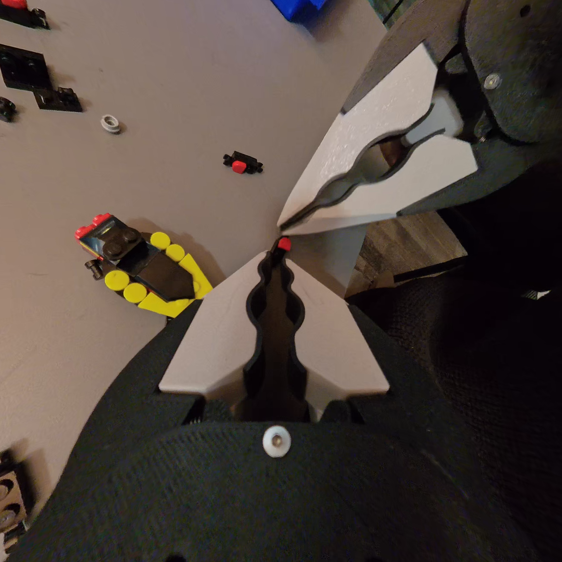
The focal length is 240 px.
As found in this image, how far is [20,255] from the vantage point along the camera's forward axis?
9.4cm

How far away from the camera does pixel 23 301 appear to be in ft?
0.302

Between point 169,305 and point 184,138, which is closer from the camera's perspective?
point 169,305

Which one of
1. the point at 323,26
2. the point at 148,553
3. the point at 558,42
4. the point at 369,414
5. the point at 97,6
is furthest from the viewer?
the point at 323,26

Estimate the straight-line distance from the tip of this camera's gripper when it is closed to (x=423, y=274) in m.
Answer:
0.725

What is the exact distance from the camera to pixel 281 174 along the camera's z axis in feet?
0.590

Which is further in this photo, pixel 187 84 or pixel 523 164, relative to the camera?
pixel 187 84

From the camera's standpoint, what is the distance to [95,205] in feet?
0.367

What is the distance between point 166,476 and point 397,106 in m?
0.155

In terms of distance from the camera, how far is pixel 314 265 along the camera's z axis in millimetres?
178

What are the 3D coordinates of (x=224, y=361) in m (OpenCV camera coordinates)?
(-0.017, 0.024, 0.072)

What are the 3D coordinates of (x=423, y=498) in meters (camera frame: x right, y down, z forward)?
(0.026, 0.039, 0.043)

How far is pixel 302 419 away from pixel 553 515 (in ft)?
0.374

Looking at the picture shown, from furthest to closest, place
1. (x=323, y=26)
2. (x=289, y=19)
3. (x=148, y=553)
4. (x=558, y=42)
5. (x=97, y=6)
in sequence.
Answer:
(x=323, y=26) > (x=289, y=19) > (x=97, y=6) > (x=558, y=42) > (x=148, y=553)

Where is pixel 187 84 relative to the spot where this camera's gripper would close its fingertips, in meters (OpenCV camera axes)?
(-0.061, -0.113, 0.001)

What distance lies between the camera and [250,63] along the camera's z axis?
0.188 m

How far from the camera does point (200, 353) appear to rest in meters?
0.074

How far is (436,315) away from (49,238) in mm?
243

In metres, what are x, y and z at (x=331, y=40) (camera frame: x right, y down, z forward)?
(0.057, -0.269, 0.264)

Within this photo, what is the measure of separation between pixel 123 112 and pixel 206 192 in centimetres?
5.7

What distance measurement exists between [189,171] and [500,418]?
0.224 m

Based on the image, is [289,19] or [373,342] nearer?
[373,342]

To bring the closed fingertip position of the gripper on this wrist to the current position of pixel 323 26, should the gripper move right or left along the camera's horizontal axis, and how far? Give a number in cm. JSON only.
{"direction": "right", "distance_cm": 4.7}

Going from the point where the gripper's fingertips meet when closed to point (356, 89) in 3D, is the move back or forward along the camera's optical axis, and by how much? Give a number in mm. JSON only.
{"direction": "back", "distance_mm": 43}

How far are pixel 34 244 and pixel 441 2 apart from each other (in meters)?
0.195

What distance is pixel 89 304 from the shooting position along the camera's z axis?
102 mm

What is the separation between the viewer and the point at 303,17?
243mm
